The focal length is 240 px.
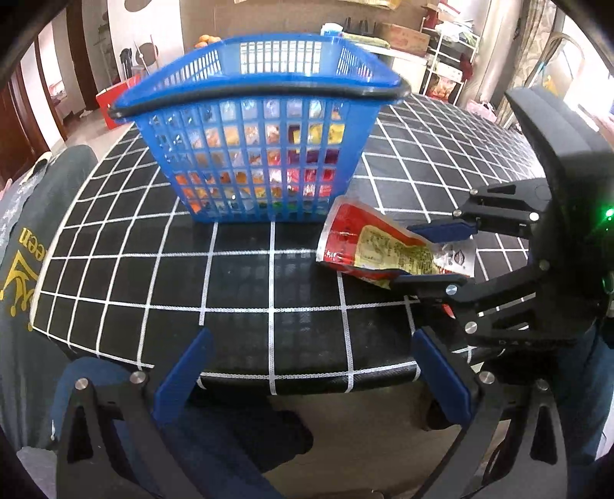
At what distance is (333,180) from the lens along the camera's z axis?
158 mm

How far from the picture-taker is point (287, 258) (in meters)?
0.174

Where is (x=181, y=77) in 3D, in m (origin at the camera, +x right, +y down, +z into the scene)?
(-0.117, -0.162, 0.140)

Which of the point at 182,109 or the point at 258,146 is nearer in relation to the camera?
the point at 182,109

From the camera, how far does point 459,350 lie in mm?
143

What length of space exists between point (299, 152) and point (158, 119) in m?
0.089

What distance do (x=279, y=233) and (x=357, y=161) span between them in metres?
0.082

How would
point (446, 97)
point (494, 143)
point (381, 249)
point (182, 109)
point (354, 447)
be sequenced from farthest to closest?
1. point (446, 97)
2. point (354, 447)
3. point (494, 143)
4. point (381, 249)
5. point (182, 109)

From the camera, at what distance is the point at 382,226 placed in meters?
0.172

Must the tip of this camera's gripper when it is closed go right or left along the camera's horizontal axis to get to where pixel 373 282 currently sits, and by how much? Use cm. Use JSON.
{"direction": "right", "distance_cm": 4.5}

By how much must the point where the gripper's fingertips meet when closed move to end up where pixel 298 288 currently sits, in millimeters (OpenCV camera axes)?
(-9, -14, 32)

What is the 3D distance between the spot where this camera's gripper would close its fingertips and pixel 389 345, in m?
0.059

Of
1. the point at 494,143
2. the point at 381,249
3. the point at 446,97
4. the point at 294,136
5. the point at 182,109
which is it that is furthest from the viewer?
the point at 446,97

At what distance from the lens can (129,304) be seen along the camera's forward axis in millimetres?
142

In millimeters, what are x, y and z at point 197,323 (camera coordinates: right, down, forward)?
(-77, 45, 143)

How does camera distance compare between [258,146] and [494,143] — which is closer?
[258,146]

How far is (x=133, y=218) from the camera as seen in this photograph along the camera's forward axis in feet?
0.609

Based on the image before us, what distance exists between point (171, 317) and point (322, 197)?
142 mm

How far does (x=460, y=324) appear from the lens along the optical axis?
10.3cm

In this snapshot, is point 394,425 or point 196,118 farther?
point 394,425

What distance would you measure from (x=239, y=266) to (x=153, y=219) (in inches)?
4.26

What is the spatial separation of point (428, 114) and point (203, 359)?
1.697ft

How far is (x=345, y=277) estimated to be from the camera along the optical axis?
6.67 inches

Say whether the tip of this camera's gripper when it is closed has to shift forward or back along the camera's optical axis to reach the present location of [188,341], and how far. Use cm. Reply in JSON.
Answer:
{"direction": "back", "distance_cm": 4.6}

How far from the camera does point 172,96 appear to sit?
0.076 metres

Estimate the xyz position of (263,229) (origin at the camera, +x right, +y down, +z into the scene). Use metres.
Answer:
(-0.039, -0.023, 0.187)

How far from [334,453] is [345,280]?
0.689 metres
